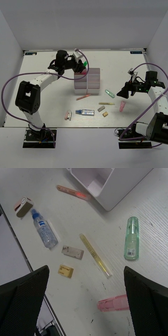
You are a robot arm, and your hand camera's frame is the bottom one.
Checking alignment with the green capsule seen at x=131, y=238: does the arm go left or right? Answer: My answer: right.
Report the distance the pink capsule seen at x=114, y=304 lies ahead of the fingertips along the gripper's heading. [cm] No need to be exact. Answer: Looks like 1 centimeter.
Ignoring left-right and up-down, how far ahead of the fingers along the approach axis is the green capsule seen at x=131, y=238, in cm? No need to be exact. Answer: Approximately 11 centimeters.
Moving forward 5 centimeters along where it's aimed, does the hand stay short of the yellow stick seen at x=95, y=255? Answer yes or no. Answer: yes
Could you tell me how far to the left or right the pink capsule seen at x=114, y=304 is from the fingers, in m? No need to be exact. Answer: It's 0.05 meters to the right.
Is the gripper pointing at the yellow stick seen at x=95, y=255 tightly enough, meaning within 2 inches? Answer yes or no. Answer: no
